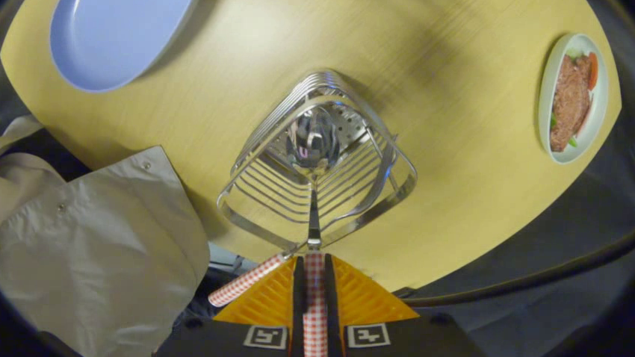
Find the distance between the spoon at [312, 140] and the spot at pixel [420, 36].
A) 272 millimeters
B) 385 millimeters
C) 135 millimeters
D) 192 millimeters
C
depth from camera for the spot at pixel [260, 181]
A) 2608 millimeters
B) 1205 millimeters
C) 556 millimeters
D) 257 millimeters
D
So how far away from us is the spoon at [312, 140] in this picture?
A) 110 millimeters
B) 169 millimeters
B
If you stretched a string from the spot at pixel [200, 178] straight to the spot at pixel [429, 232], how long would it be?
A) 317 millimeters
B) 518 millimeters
A
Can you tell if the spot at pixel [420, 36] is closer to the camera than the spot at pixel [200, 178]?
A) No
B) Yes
B
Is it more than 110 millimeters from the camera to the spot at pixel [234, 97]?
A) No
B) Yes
B
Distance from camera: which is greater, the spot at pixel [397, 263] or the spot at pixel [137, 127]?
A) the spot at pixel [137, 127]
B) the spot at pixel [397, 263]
B
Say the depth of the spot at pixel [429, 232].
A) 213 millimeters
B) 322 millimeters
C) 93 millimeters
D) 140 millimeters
B
